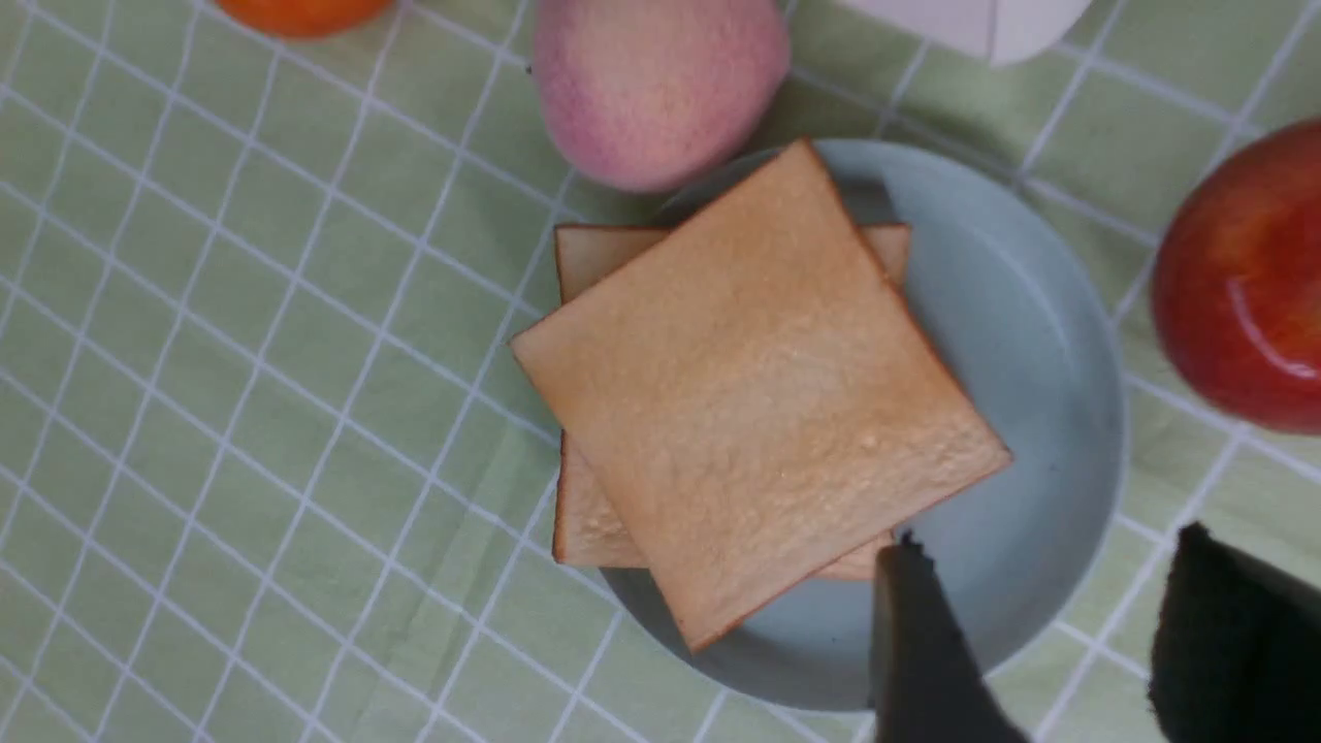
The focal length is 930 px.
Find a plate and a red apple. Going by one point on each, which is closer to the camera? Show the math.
Plate: at (997, 287), depth ≈ 30.3 cm
Red apple: at (1235, 280), depth ≈ 22.7 cm
Comparison: 22.7 < 30.3
Closer: red apple
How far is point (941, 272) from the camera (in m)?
0.31
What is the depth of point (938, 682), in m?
0.09
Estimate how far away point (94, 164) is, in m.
0.44
